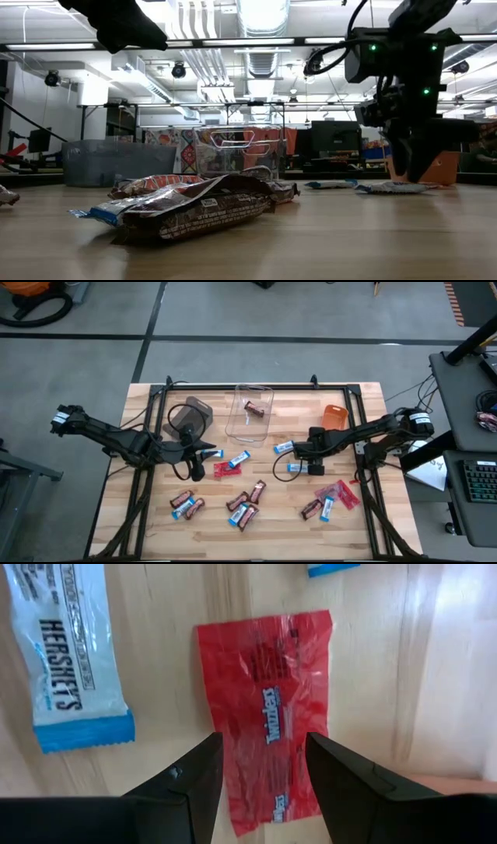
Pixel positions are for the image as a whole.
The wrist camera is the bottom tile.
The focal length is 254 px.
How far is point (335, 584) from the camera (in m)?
0.114
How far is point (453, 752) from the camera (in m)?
0.171
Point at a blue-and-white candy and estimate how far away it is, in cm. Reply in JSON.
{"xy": [67, 649], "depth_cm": 8.3}
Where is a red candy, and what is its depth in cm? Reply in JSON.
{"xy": [268, 712], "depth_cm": 11.7}
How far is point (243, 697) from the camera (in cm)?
11.3
